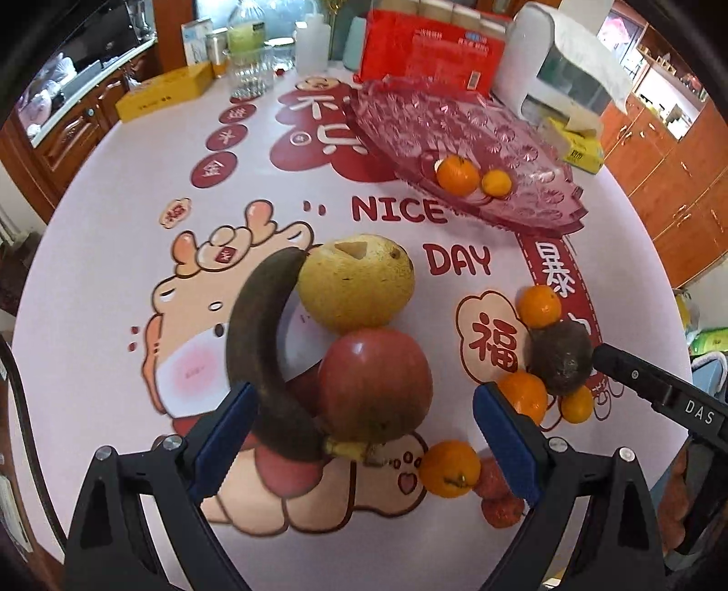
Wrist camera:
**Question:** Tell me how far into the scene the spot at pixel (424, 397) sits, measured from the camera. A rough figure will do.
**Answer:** 14 cm

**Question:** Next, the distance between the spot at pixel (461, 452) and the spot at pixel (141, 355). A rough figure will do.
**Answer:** 24 cm

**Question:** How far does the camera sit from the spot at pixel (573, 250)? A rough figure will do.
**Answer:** 28 cm

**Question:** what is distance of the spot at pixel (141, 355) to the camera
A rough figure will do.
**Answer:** 17 cm

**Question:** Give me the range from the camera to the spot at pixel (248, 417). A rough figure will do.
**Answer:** 10 cm

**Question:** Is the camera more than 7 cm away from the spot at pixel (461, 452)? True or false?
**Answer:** true

